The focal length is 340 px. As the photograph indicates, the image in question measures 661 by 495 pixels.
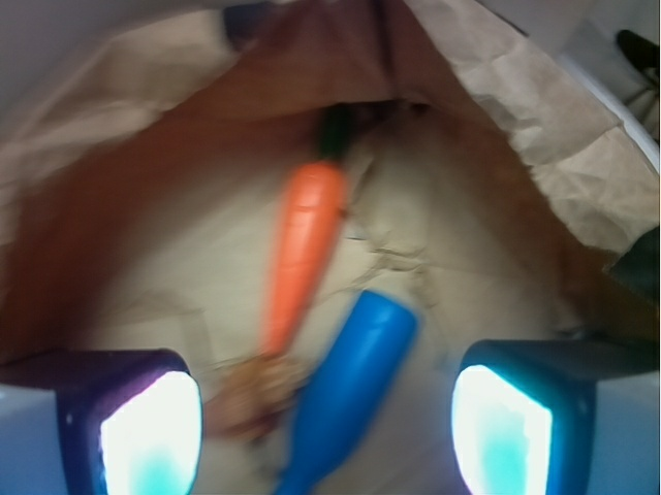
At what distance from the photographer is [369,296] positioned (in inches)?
6.01

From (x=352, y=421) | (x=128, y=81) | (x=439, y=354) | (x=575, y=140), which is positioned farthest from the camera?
(x=439, y=354)

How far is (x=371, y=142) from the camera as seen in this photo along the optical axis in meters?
0.183

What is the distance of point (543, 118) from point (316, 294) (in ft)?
0.413

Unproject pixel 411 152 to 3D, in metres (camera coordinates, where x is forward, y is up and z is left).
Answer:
(0.183, 0.055, -0.053)

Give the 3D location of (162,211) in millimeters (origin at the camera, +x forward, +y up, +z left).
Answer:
(185, 22, 83)

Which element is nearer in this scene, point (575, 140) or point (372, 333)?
point (575, 140)

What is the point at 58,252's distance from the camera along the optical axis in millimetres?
159

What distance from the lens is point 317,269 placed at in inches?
6.73

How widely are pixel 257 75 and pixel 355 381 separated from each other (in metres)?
0.124

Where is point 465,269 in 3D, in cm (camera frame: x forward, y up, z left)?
(17.5, -0.9, -7.8)

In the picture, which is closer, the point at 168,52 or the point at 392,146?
the point at 168,52

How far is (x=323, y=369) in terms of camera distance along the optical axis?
0.149 meters

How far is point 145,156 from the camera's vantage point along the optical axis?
0.152 meters

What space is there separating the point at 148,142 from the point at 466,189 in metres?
0.155

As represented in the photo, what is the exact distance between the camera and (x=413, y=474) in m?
0.157

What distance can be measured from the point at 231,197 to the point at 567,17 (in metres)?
0.194

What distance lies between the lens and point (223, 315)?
0.582ft

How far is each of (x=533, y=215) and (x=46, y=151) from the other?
208mm

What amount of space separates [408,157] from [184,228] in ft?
0.422

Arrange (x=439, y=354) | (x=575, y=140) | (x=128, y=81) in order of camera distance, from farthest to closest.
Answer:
(x=439, y=354) > (x=128, y=81) > (x=575, y=140)

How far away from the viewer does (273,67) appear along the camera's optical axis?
0.356 feet

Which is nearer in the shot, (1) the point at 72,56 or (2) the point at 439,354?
(1) the point at 72,56
